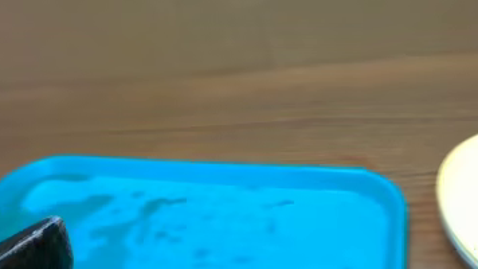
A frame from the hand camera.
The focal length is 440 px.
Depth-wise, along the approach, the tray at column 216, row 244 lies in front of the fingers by 19 cm.
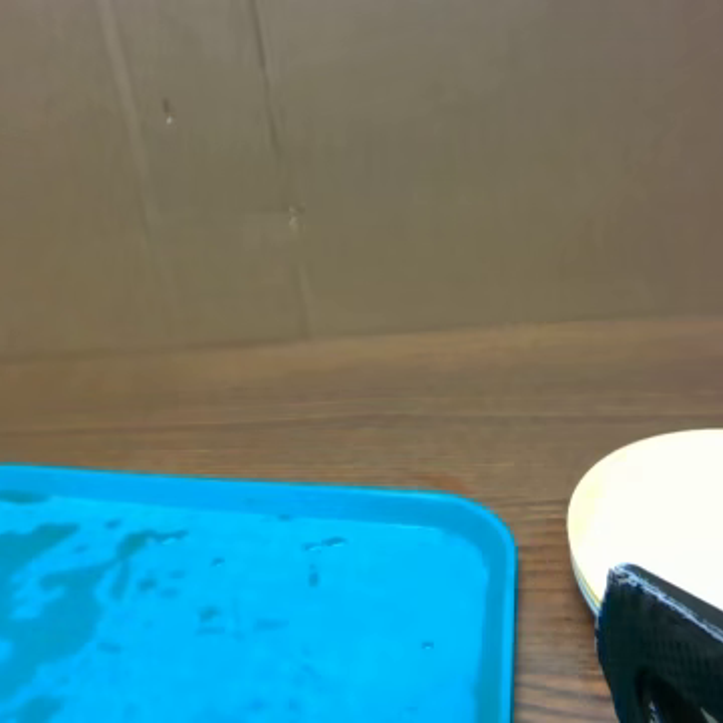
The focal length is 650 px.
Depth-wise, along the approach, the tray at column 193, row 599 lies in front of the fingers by 19 cm.
